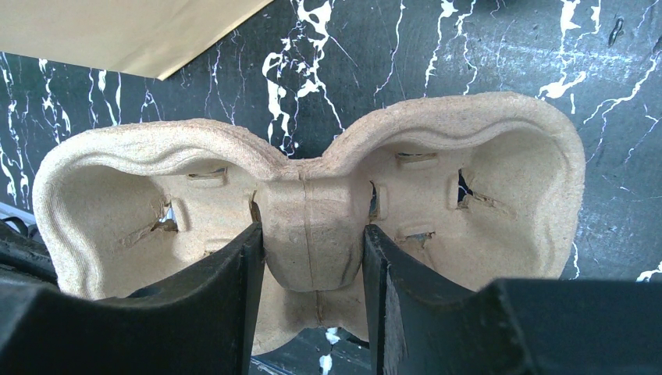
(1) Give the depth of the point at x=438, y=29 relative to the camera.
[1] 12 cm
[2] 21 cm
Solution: 2
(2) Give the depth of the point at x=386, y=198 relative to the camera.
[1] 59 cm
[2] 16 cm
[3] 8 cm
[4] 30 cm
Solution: 2
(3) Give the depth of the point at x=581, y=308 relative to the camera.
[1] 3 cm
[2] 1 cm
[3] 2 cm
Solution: 1
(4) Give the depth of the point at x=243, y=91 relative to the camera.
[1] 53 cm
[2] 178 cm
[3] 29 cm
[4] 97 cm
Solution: 3
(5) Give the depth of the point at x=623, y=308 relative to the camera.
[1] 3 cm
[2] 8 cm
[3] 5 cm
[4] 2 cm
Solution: 1
